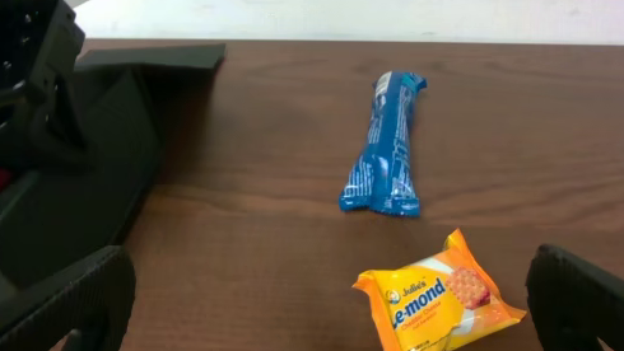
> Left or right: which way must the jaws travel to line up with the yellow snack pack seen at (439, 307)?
Right.
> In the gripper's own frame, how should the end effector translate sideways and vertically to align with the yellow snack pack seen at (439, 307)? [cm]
Right 6.4 cm; down 11.7 cm.
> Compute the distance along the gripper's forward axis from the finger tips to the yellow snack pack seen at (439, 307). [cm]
About 9.7 cm.
